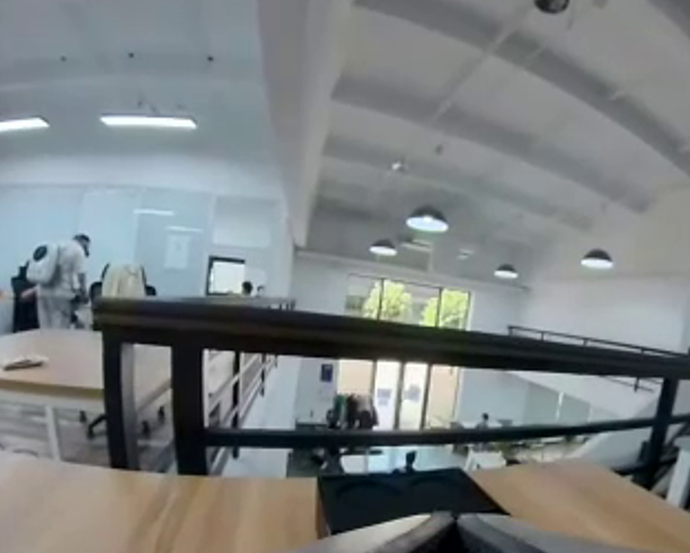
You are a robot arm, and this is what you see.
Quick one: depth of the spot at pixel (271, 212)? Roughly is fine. 19 feet
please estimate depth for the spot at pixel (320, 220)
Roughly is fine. 22 feet
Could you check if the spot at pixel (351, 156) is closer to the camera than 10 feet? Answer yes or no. no
